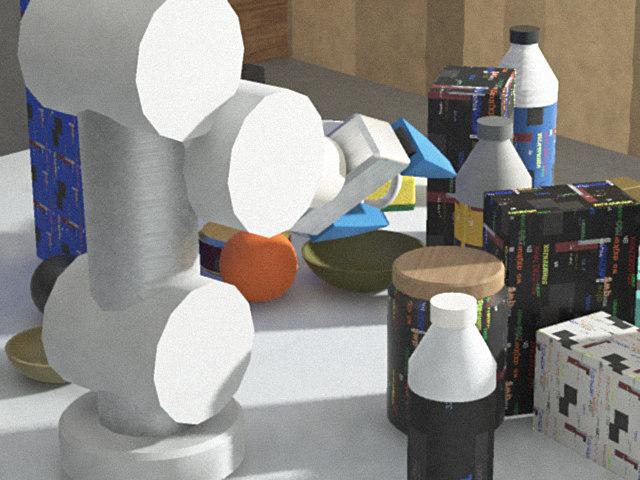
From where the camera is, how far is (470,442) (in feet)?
3.76

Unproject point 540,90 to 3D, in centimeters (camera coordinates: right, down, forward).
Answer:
(21.6, -14.7, 172.2)

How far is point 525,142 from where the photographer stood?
68.38 inches

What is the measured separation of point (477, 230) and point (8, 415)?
1.375 feet

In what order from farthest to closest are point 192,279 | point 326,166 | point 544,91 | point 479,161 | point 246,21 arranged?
point 246,21
point 544,91
point 479,161
point 326,166
point 192,279

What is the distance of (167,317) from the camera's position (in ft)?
3.78

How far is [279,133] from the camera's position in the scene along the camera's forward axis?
116.3 cm

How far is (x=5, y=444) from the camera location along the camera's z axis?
127.5 centimetres

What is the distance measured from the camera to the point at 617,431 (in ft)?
3.98

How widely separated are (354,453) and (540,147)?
0.58 meters

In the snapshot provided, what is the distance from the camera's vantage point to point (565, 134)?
16.227 ft

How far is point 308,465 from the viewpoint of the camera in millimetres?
1240

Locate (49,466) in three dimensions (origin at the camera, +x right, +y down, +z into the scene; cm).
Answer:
(-19.1, 16.0, 124.2)

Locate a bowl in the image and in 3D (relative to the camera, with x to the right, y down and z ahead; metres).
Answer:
(359,258), at (0.036, 0.017, 1.606)

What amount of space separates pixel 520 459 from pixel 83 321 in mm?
324

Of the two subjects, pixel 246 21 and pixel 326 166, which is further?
pixel 246 21

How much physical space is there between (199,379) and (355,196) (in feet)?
0.72

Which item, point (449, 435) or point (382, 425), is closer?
point (449, 435)
